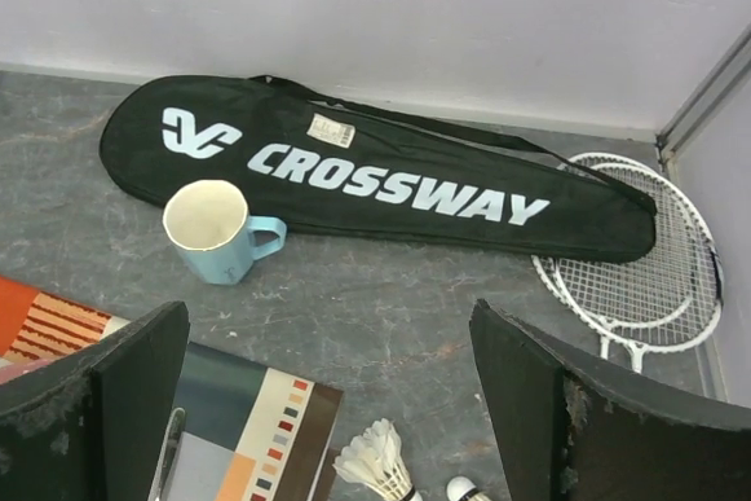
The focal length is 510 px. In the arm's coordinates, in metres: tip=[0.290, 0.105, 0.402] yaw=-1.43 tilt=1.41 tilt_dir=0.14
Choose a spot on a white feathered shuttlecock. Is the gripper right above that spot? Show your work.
White feathered shuttlecock: at (370, 461)
Spot straight below the gripper: (342, 472)
Offset right in the image ≈ 0.026 m
Offset up in the image ≈ 0.008 m
Image right, in the arm's axes = (cos(yaw), sin(yaw)) = (cos(-1.43), sin(-1.43)) = (0.140, -0.990)
Image up, in the arm's axes = (-sin(yaw), cos(yaw)) = (0.990, 0.140)
Move = offset right × image right + offset up × image up = 0.026 × (0.140, -0.990) + 0.008 × (0.990, 0.140) = (0.012, -0.025) m
Target = tip + move = (0.290, 0.105) + (0.012, -0.025) = (0.302, 0.080) m
Distance to move = √(0.012² + (-0.025)²) = 0.028 m
Lined up (within 0.02 m)? 0.028 ≥ 0.02, so no
